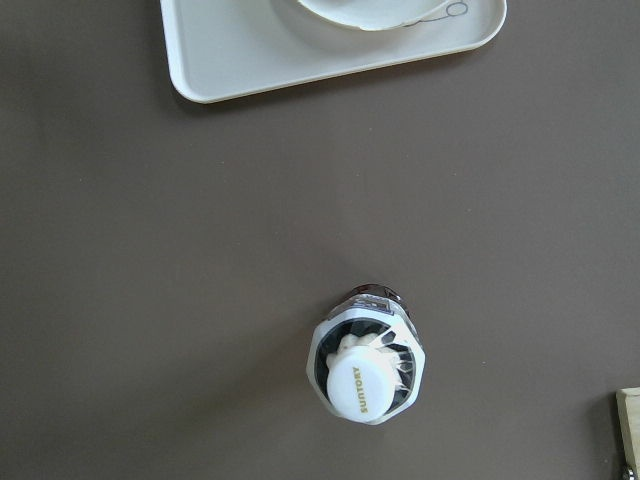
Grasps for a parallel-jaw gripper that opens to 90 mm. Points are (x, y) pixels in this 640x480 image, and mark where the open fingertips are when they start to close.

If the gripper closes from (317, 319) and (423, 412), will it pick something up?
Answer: Yes

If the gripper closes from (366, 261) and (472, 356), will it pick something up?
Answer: No

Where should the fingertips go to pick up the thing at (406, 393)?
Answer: [[337, 442], [383, 288]]

